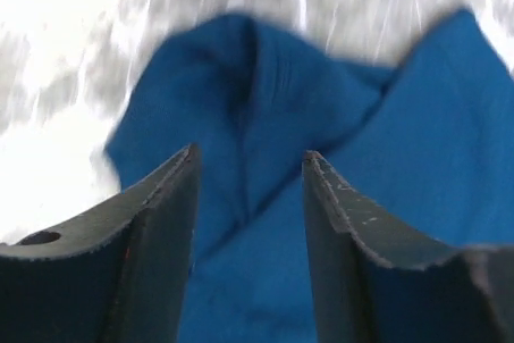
fingertip-to-blue cloth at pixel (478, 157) lateral offset:
Right 12.7 centimeters
fingertips to the blue cloth along approach axis:
6.1 centimeters
